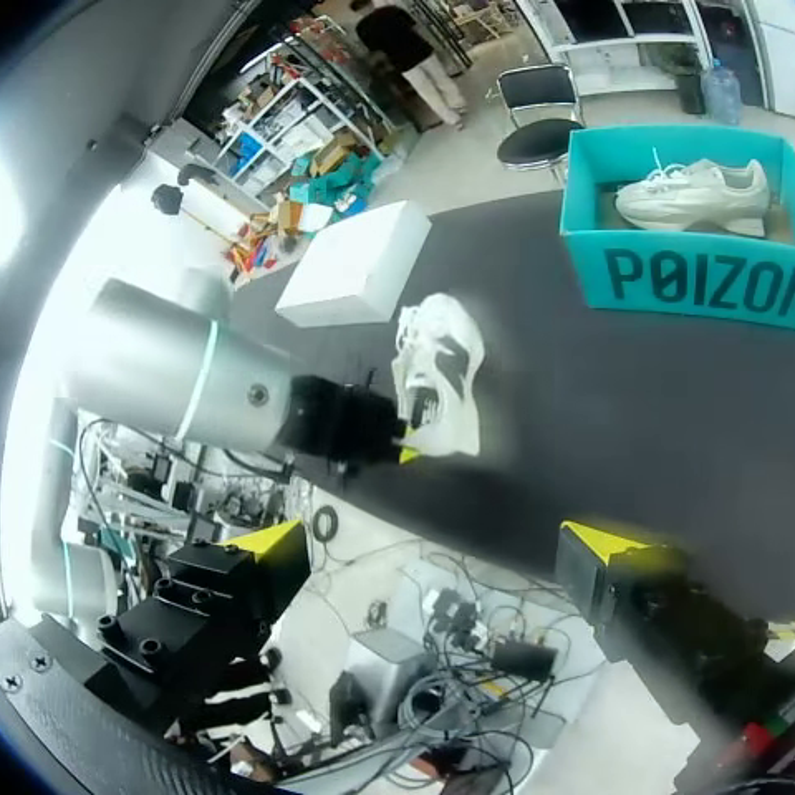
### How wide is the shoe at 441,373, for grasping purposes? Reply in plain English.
To grasp the shoe at 441,373, the gripper must open about 11.8 centimetres.

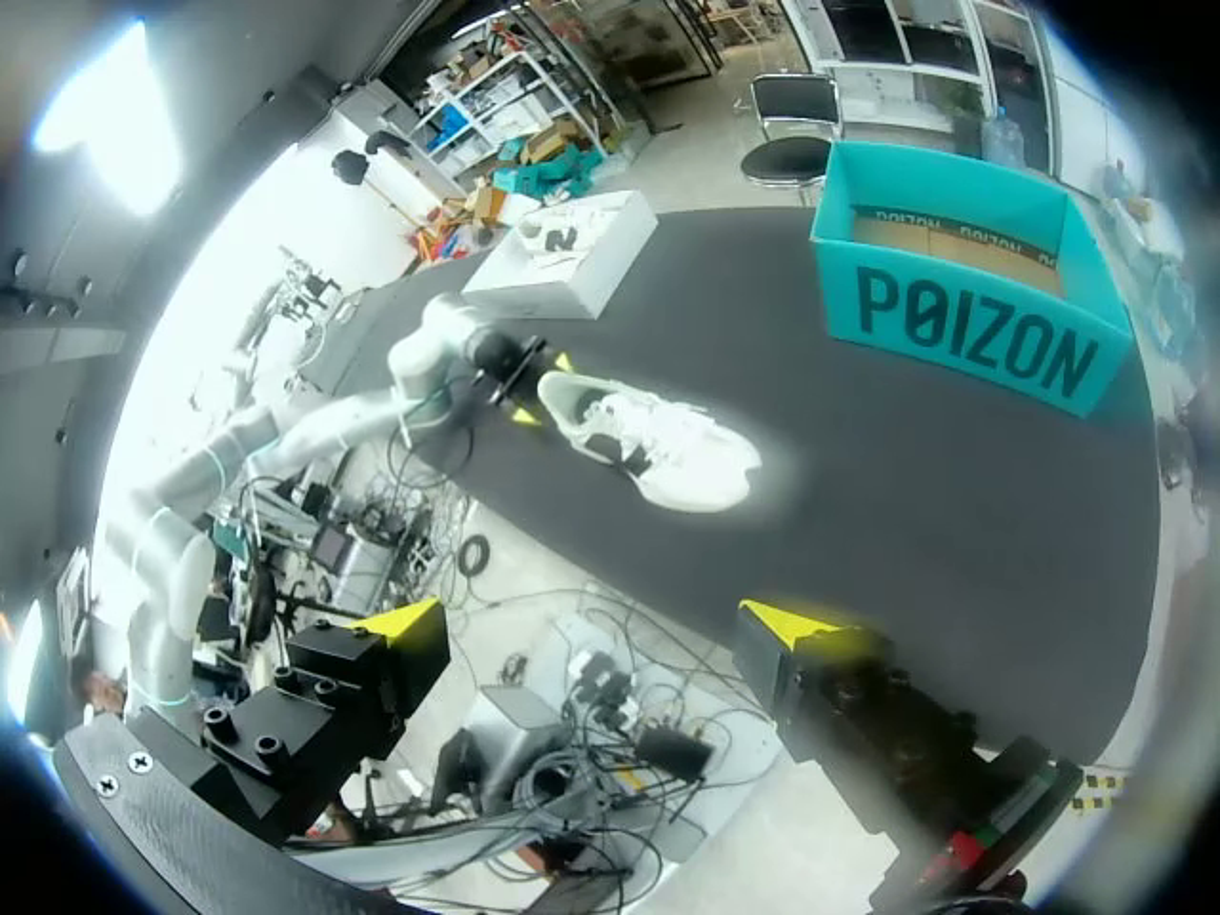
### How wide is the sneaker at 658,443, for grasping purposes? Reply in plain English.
To grasp the sneaker at 658,443, the gripper must open about 9.4 centimetres.

